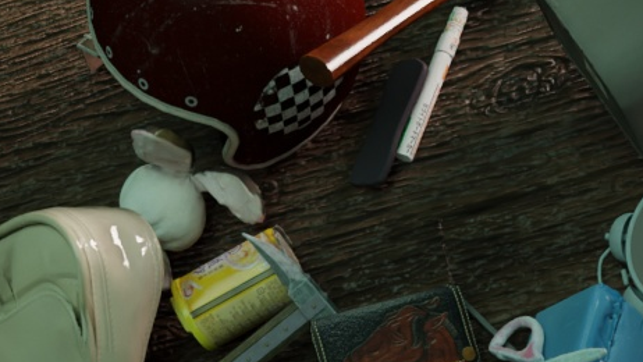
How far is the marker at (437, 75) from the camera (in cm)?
110.4
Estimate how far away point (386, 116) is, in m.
1.095
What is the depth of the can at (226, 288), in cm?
106.4
